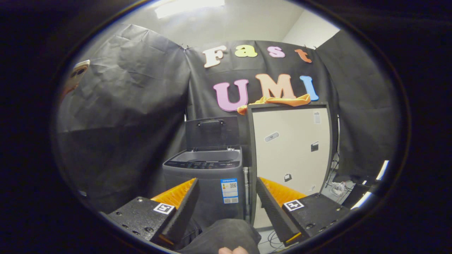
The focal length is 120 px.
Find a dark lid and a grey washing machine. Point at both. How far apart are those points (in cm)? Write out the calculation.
Dark lid: pixel (210, 132), depth ~ 69.4 cm
Grey washing machine: pixel (196, 162), depth ~ 47.1 cm
Gap across the image ~ 15.0 cm
Depth gap = 69.4 - 47.1 = 22.3 cm
Straight-line distance = sqrt(gap across the image**2 + depth gap**2) = sqrt(15.0**2 + 22.3**2) = 26.9 cm
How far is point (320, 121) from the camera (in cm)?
34.1
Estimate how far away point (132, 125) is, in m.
0.448
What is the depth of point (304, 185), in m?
0.351
